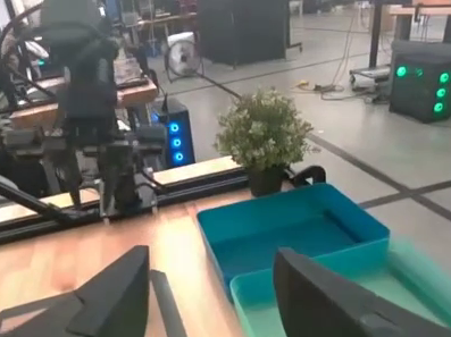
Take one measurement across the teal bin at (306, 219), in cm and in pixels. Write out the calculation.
Actual span ≈ 26.4 cm
Edge pixels: (210, 256), (368, 213)
Span in pixels = sqrt((368 - 210)^2 + (256 - 213)^2) = 164 px
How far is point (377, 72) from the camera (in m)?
3.845
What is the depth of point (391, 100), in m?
3.405
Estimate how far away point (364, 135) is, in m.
3.026
